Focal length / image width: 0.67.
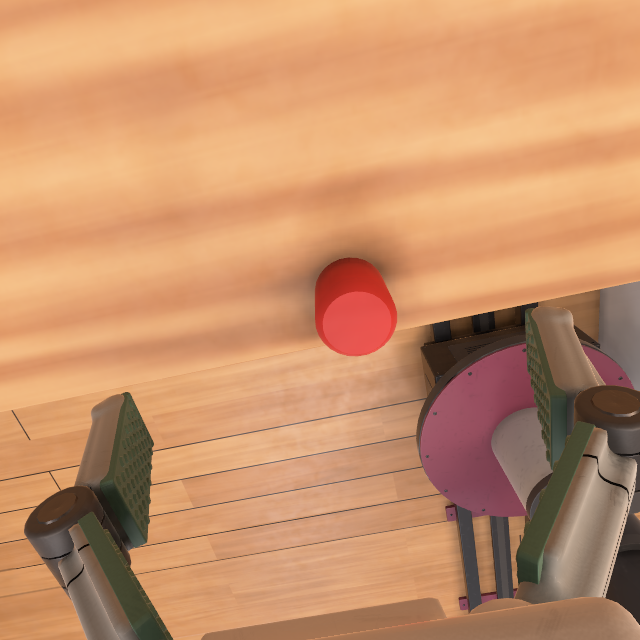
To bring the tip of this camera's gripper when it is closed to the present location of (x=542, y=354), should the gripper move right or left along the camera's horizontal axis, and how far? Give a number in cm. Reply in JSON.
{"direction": "right", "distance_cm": 5.9}

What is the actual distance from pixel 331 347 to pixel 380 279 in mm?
48

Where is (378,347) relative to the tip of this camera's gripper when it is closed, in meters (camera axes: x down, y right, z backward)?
(-0.007, 0.029, -0.079)

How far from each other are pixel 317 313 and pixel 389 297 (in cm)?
3.8

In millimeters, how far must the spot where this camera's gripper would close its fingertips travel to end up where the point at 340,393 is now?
1071

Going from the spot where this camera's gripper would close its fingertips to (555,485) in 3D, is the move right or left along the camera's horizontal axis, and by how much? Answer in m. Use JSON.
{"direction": "right", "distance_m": 0.041}

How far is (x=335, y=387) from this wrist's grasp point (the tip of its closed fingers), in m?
1.060

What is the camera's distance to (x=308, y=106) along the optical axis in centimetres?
23.3

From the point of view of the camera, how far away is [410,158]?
0.800 feet

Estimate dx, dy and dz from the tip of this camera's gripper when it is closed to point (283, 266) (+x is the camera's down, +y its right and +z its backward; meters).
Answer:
(-0.054, -0.025, -0.111)

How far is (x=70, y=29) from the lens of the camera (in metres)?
0.217

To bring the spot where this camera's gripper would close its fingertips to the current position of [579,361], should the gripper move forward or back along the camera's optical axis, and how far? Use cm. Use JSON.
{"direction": "back", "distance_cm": 4.2}

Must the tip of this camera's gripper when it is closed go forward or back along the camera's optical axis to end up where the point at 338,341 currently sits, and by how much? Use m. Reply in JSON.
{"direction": "forward", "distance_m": 0.076}

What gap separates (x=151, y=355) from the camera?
0.953 feet

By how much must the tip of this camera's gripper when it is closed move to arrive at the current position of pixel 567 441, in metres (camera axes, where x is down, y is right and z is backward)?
(0.004, 0.049, 0.065)

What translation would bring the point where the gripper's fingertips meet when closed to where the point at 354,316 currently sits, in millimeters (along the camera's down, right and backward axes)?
(-23, 15, -70)

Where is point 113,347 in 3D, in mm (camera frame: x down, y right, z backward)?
(18, -136, -288)

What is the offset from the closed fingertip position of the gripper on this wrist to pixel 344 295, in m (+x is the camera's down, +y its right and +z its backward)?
(-0.034, 0.010, -0.065)

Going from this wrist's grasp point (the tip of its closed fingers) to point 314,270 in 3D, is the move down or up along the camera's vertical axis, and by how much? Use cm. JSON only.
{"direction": "up", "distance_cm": 5.2}

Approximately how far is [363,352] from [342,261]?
0.193 feet
